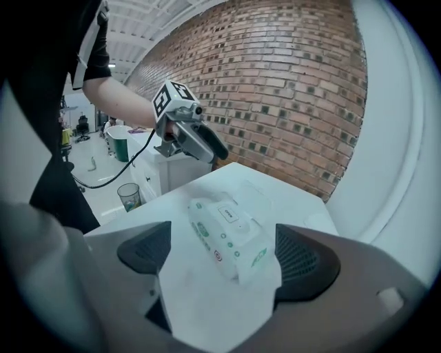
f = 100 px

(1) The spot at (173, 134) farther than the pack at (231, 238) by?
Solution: 4.0cm
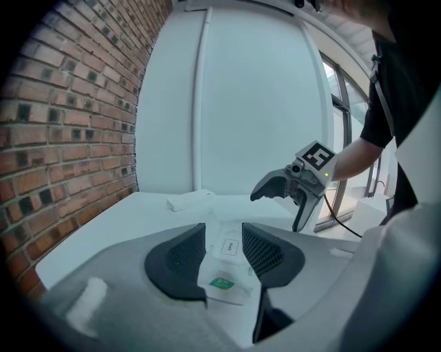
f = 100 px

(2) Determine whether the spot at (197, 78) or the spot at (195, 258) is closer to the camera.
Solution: the spot at (195, 258)
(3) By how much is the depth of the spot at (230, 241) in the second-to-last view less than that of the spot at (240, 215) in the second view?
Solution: 24.5cm
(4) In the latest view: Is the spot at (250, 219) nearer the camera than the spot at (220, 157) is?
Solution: yes
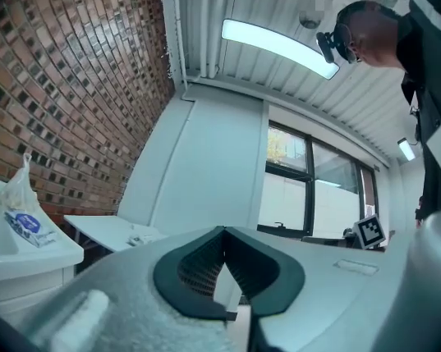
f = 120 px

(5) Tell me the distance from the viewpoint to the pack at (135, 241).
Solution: 58.6cm
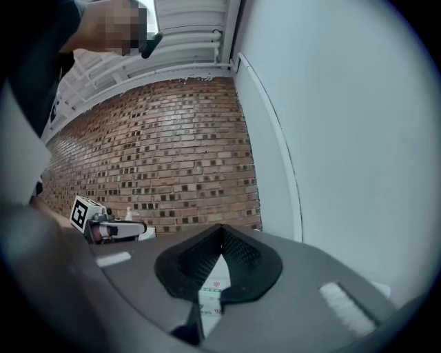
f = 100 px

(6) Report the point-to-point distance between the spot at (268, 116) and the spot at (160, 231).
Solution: 110.9cm
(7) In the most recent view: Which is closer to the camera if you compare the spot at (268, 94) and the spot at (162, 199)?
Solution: the spot at (268, 94)
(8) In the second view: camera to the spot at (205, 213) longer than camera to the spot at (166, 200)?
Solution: no
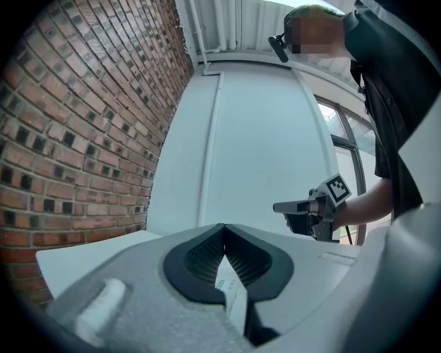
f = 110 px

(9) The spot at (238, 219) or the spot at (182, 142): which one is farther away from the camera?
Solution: the spot at (182, 142)
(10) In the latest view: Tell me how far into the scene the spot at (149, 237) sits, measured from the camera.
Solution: 51.1cm
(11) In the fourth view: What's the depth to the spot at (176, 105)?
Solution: 90.3cm
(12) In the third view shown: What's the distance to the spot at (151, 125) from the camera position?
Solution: 127.3cm
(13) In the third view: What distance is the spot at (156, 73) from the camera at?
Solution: 96.1cm
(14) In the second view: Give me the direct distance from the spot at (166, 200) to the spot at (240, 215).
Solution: 36.3cm
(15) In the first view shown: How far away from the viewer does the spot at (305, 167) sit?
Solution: 51.5cm
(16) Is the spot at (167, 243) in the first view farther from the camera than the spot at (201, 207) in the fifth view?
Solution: no
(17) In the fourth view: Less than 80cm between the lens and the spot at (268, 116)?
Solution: yes
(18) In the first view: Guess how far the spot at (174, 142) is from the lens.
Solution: 21.4cm
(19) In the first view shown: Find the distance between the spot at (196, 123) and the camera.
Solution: 21.0cm
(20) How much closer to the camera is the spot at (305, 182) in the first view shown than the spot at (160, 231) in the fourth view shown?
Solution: 13.2cm
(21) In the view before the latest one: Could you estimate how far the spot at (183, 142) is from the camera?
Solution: 82.8cm
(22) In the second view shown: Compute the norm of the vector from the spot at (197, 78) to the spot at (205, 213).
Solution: 69.5cm
